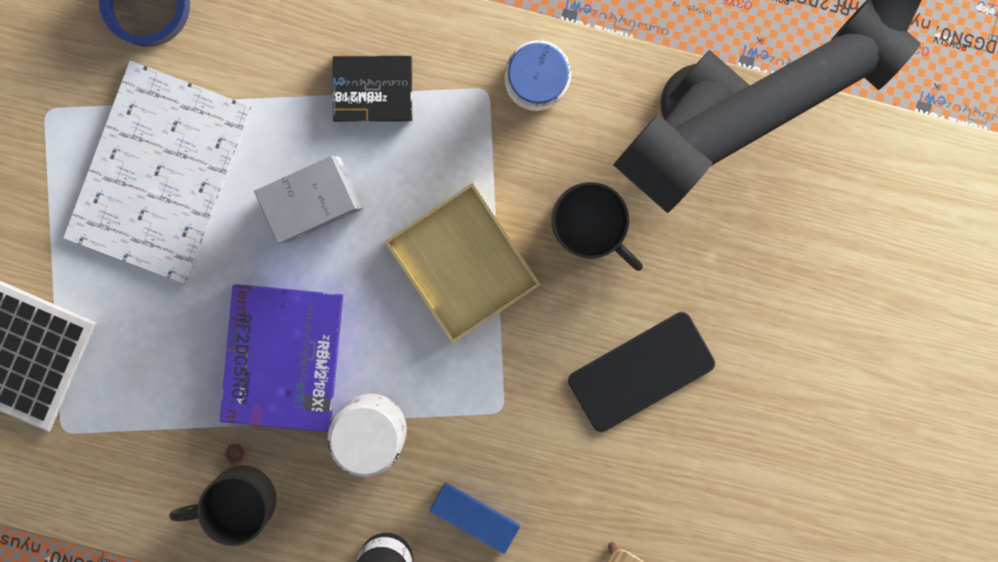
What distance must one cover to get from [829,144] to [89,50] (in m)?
0.82

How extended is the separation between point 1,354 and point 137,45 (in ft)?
1.21

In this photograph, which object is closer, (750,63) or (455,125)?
(455,125)

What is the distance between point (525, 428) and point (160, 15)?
604 mm

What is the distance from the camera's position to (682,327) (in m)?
2.82

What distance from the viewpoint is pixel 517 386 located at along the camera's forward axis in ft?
9.28

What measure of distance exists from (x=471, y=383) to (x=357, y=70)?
36.5 centimetres

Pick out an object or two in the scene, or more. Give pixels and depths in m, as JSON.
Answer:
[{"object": "mug", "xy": [592, 222], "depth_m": 2.818}]

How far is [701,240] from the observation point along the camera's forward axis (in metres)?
2.82

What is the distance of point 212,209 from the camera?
281.2 centimetres

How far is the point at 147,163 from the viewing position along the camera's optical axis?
2809 mm

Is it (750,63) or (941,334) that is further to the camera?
(750,63)

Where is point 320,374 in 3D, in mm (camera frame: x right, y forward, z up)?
(-194, 2791, -101)

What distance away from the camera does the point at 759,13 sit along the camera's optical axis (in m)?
3.45

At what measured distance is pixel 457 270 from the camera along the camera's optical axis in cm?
282.1

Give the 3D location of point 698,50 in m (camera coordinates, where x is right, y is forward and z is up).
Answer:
(0.268, 3.453, 0.310)

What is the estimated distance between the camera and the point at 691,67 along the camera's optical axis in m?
2.78
